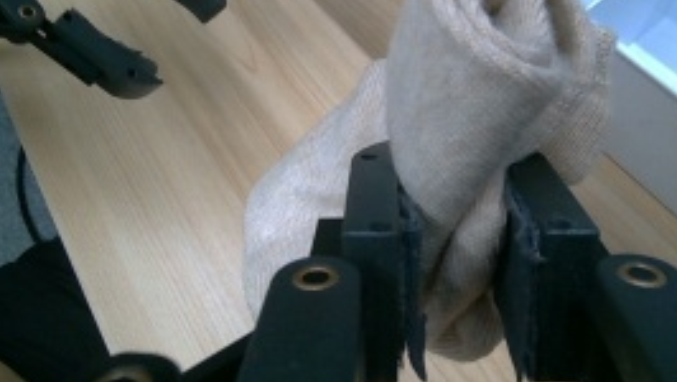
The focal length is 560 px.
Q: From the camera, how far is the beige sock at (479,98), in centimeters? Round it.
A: 7 centimeters.
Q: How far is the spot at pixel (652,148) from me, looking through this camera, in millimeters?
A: 182 millimeters.
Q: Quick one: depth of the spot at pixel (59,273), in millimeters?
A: 366 millimeters.
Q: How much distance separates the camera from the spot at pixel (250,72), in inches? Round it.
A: 12 inches.
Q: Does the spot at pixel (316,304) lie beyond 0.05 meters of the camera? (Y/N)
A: Y.
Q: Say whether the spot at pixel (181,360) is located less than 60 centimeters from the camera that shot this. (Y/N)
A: Y.
